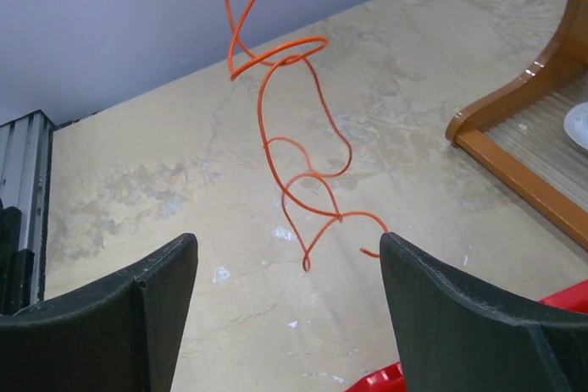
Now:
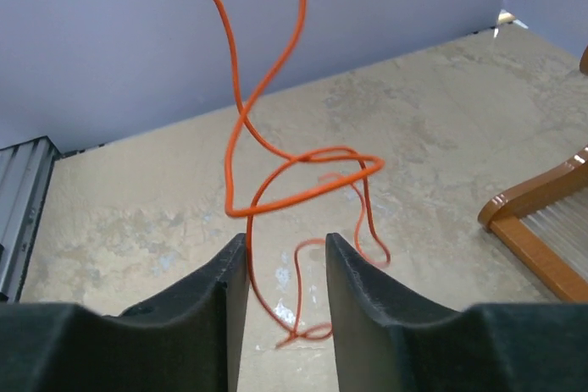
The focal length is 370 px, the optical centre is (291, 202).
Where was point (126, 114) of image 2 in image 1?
[114, 81]
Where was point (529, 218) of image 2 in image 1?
[491, 130]
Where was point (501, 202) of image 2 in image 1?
[463, 117]
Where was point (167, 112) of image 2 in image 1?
[153, 76]
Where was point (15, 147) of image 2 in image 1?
[12, 123]
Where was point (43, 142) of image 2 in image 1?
[38, 116]
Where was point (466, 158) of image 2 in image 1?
[435, 87]
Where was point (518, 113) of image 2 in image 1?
[480, 42]
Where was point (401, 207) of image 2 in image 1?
[378, 135]
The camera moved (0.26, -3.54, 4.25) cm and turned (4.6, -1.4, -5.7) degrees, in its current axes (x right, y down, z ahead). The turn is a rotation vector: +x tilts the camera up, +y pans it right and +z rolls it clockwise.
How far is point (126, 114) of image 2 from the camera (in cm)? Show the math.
In image 1: (114, 81)
Lens distortion: small
Without the rotation = (114, 81) rotated by (-4.6, 1.4, 5.7) degrees = (140, 98)
Parallax in y = 98 - 114 = -16 px
Pixels from centre = 98 - 202 = -104 px
Depth = (focal length * move down - pixels from centre * move ahead) / parallax = (370 * (-3.54) - (-104) * 4.25) / (-16) = (-1309.8 - (-442)) / (-16) = -867.8 / (-16) = 54.2 cm
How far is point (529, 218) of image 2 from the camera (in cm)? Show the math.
In image 1: (491, 130)
Lens distortion: small
Without the rotation = (491, 130) rotated by (-4.6, 1.4, 5.7) degrees = (505, 180)
Parallax in y = 180 - 218 = -38 px
Pixels from centre = 180 - 202 = -22 px
Depth = (focal length * move down - pixels from centre * move ahead) / parallax = (370 * (-3.54) - (-22) * 4.25) / (-38) = (-1309.8 - (-93.5)) / (-38) = -1216.3 / (-38) = 32.0 cm
